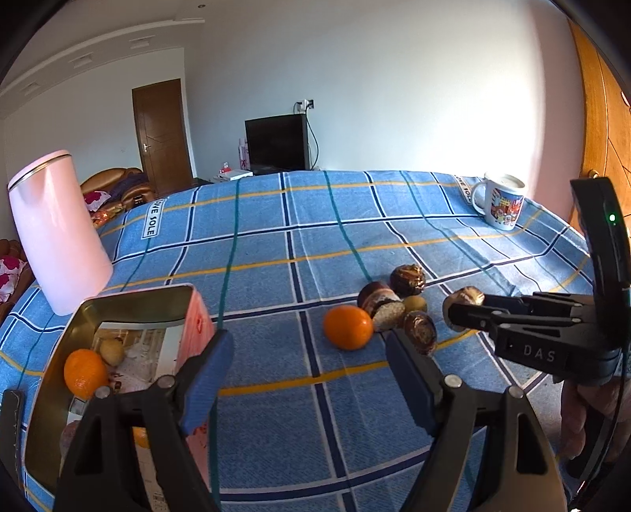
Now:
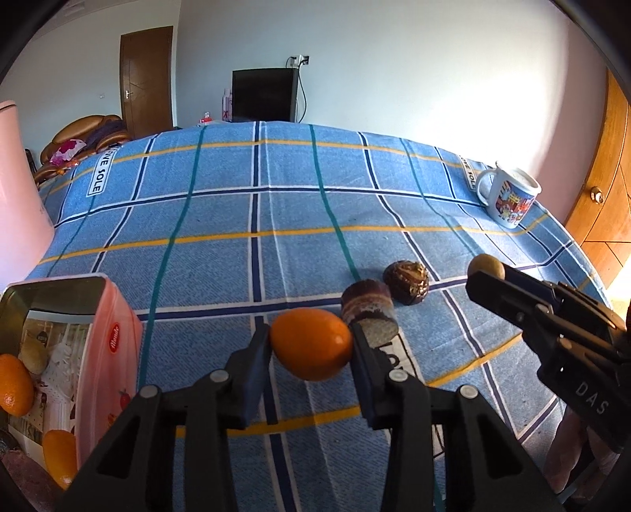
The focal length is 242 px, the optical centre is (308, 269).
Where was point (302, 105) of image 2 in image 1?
[314, 148]
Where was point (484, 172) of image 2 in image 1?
[477, 184]
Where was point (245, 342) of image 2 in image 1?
[294, 327]
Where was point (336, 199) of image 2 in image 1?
[352, 229]
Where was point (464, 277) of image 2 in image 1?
[459, 273]
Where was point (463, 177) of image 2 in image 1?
[460, 194]
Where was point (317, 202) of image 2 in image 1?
[337, 233]
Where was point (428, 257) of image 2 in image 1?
[427, 262]
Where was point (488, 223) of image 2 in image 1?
[484, 230]
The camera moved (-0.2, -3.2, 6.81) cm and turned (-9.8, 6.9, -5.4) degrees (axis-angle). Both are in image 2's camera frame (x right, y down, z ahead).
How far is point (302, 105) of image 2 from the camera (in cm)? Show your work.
Same point in image 1: (314, 148)
Lens distortion: too large to triangulate
Estimated depth ≈ 135.9 cm
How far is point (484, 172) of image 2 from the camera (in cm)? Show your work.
Same point in image 1: (477, 184)
Lens distortion: too large to triangulate
Estimated depth ≈ 31.0 cm
